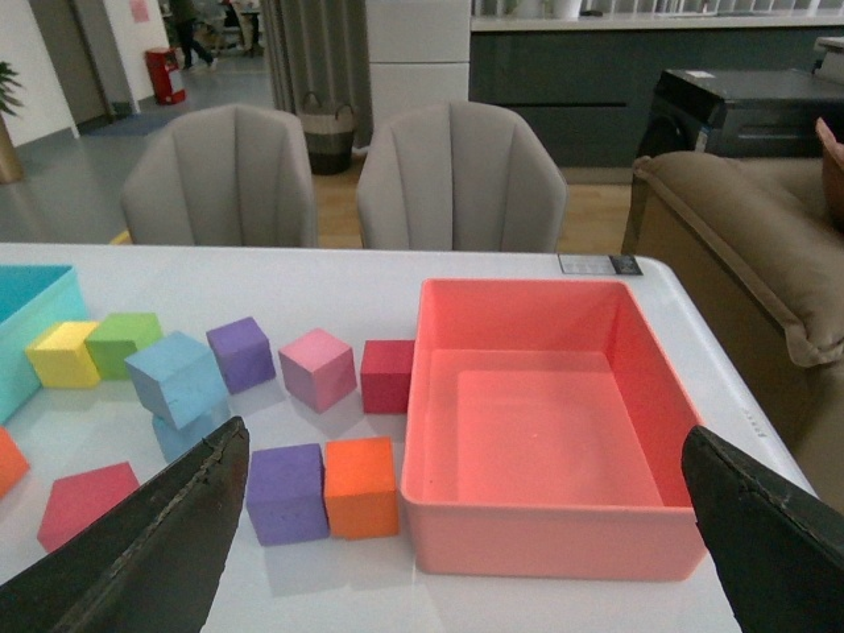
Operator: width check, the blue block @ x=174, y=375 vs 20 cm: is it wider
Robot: No
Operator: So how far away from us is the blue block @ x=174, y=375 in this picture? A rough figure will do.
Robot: Looks like 48 cm.
